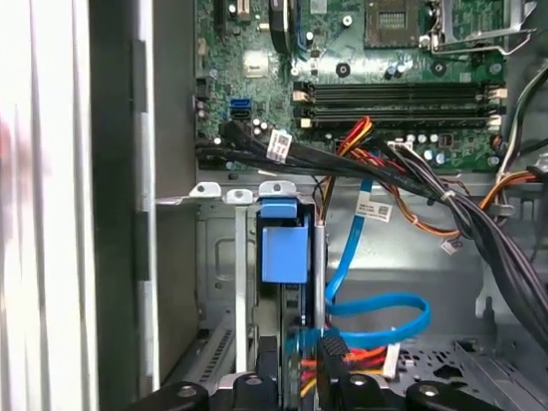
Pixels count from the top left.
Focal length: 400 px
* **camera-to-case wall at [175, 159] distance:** 10.3 inches
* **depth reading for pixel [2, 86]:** 14.1 inches
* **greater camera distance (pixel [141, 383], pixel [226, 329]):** pixel [226, 329]
